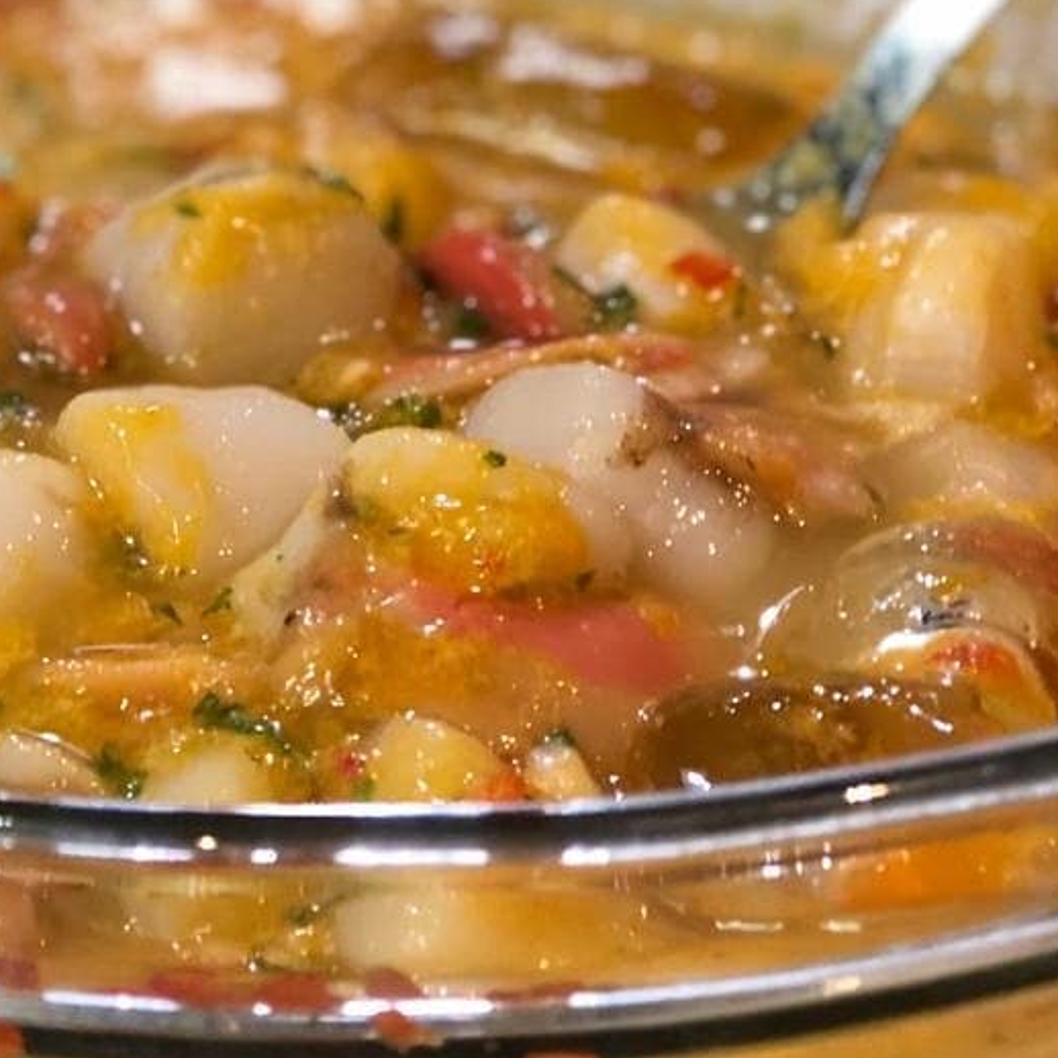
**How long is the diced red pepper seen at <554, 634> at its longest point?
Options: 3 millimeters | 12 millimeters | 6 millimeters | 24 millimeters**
24 millimeters

